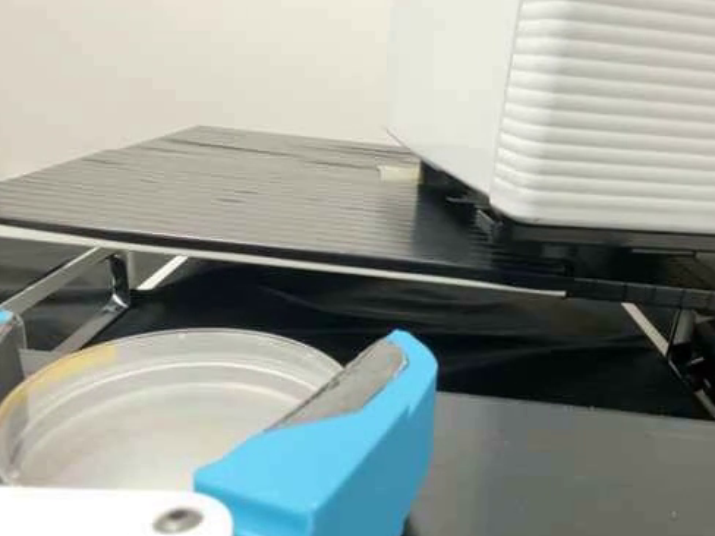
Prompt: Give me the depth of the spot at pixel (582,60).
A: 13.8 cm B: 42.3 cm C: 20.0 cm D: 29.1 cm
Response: D: 29.1 cm

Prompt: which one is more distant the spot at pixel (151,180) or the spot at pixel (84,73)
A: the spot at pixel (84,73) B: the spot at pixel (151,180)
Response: A: the spot at pixel (84,73)

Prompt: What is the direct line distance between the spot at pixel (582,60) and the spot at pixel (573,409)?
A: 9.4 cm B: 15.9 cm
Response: B: 15.9 cm

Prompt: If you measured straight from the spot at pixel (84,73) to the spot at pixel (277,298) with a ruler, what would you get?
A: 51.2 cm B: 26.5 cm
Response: A: 51.2 cm

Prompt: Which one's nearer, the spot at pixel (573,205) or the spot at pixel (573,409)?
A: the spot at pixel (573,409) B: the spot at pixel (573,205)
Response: A: the spot at pixel (573,409)

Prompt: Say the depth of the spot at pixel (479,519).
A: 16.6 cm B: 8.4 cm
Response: A: 16.6 cm

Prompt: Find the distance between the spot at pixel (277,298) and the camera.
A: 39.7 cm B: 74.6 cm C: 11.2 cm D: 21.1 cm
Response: B: 74.6 cm

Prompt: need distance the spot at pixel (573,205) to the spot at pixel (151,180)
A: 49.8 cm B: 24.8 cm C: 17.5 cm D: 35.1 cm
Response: D: 35.1 cm

